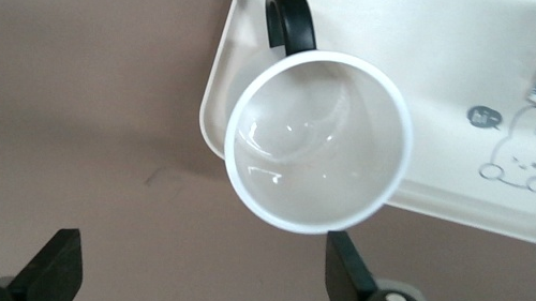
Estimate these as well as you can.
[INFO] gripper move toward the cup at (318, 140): Right 73 millimetres, up 20 millimetres and forward 131 millimetres
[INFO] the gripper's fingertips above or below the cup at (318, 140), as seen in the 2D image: Below
